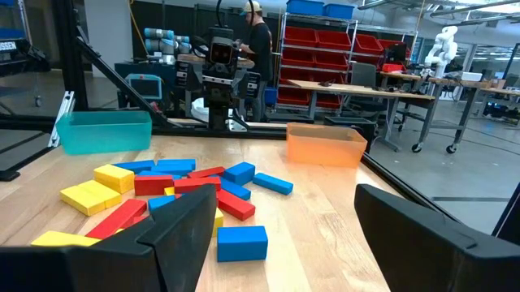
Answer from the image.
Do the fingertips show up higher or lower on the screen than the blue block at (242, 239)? higher
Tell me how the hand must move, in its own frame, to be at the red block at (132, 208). left by 19.5 cm / down by 15.8 cm / forward by 22.5 cm
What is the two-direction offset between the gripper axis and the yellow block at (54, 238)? left by 25.2 cm / down by 15.1 cm
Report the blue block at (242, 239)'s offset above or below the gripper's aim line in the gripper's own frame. down by 15.8 cm
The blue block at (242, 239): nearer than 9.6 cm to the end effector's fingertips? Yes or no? no
